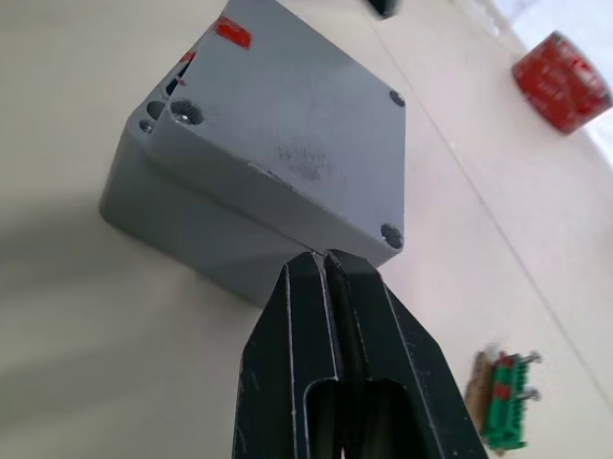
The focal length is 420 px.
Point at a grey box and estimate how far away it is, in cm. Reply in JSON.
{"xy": [259, 159], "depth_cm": 10.4}
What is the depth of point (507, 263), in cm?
27.7
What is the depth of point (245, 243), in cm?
12.1
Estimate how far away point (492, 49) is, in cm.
51.1
